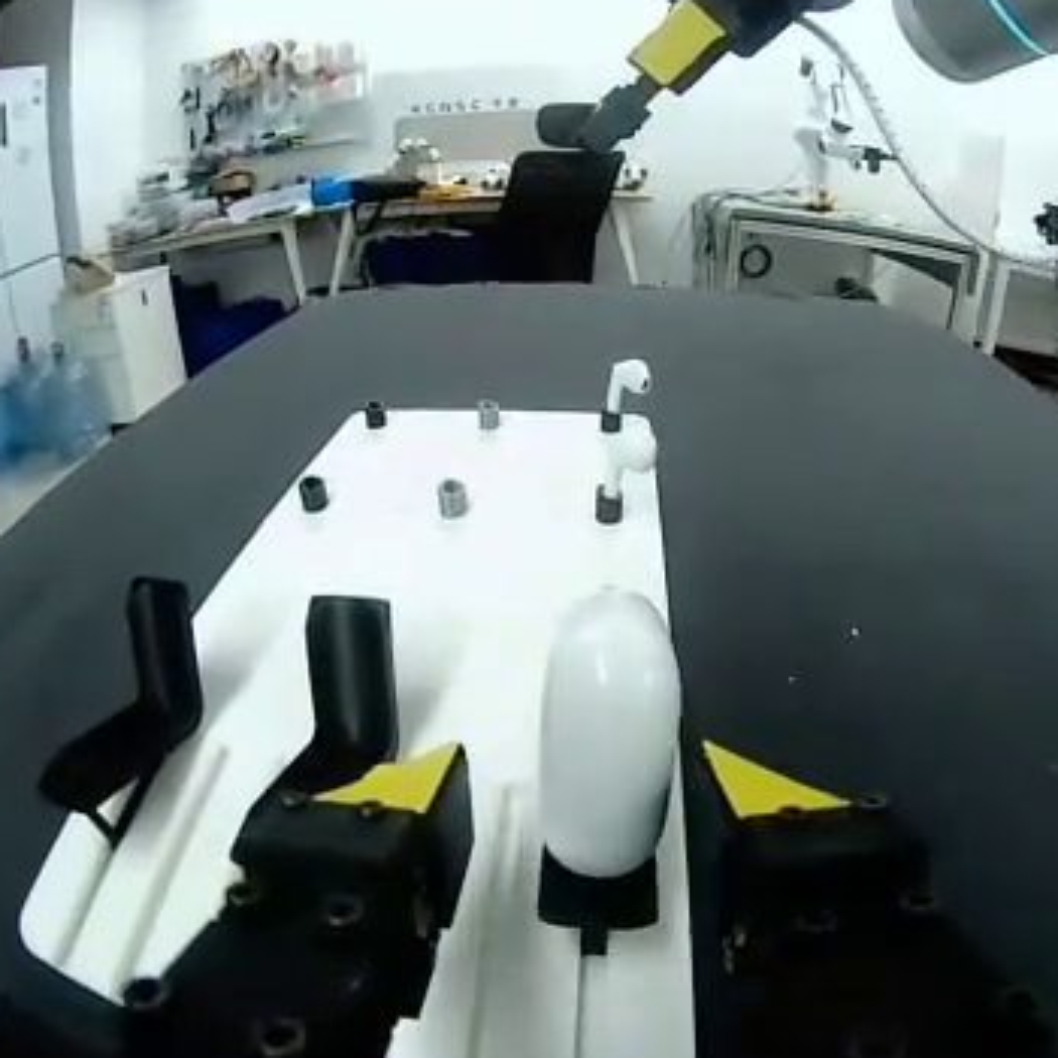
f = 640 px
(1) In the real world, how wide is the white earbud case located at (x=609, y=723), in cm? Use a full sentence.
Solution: To grasp the white earbud case located at (x=609, y=723), the gripper must open about 2.2 centimetres.
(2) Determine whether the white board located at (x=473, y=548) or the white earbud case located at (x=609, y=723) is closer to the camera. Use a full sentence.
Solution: Weighing the white board located at (x=473, y=548) against the white earbud case located at (x=609, y=723) for camera distance, the nearer is the white earbud case.
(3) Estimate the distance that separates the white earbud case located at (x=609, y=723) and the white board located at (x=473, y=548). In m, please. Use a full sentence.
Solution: Going straight from the white earbud case located at (x=609, y=723) to the white board located at (x=473, y=548) covers 0.142 metres.
